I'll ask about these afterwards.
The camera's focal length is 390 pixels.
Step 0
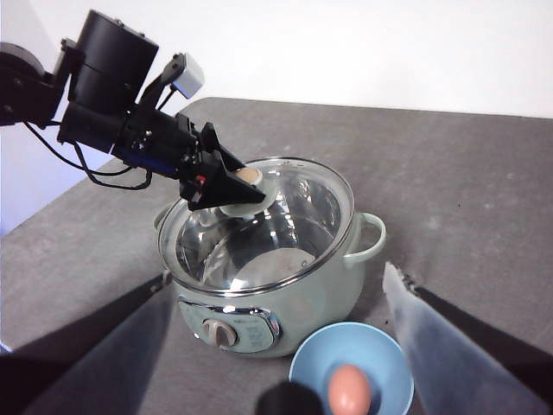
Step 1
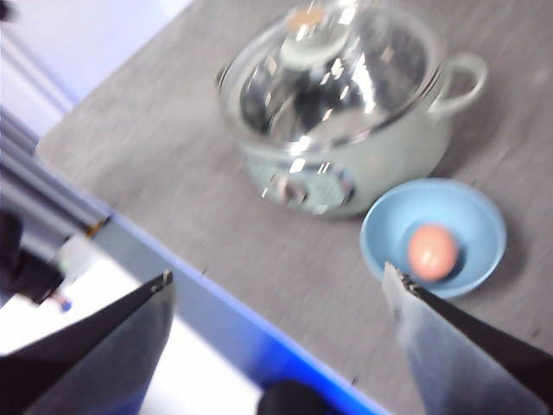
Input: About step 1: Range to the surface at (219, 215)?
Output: Roughly 0.524 m from the viewpoint.
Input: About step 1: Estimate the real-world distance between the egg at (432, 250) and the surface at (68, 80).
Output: I'd say 1.421 m.
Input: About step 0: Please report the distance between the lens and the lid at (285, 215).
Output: The camera is 0.537 m from the lid at (285, 215).
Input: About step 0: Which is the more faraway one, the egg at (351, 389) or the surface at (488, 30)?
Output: The more distant is the surface at (488, 30).
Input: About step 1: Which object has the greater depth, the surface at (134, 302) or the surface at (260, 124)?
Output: The surface at (260, 124).
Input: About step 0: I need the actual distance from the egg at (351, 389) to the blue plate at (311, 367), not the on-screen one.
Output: Around 0.049 m.
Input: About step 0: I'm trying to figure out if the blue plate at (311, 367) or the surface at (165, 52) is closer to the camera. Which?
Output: It's the blue plate at (311, 367).
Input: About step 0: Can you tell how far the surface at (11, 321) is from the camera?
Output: Roughly 0.603 m.
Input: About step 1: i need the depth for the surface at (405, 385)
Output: Its depth is about 0.346 m.
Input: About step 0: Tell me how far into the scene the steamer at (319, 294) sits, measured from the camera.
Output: It's roughly 0.404 m from the lens.
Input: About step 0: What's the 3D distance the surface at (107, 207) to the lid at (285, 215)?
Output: Approximately 0.440 m.
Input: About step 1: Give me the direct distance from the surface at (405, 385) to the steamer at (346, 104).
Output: Looks like 0.330 m.
